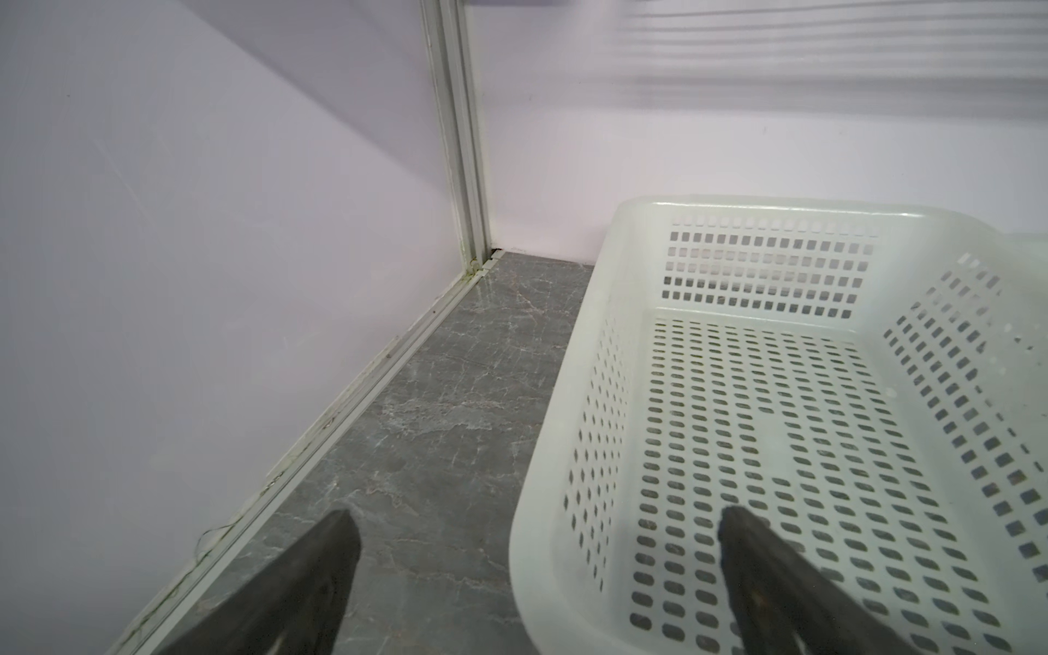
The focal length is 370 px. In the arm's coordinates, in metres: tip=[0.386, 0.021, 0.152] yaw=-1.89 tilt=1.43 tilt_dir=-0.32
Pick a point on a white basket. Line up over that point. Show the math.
White basket: pixel (802, 369)
Going straight down, the gripper lands at: (531, 595)
Gap right in the picture ~ 0.225 m
Gap up in the picture ~ 0.177 m
Picture right, in the arm's axes = (cos(yaw), sin(yaw)) = (cos(-1.89), sin(-1.89)) = (-0.314, -0.949)
Picture up, in the arm's axes = (-sin(yaw), cos(yaw)) = (0.949, -0.314)
Move = gap right * picture right + gap up * picture up = 0.225 * (-0.314, -0.949) + 0.177 * (0.949, -0.314) = (0.097, -0.269) m
New position = tip + move = (0.386, 0.021) + (0.097, -0.269) = (0.483, -0.248) m
Distance to move = sqrt(0.097**2 + (-0.269)**2) = 0.286 m
Lined up to begin with (within 0.02 m)? 0.286 >= 0.02, so no
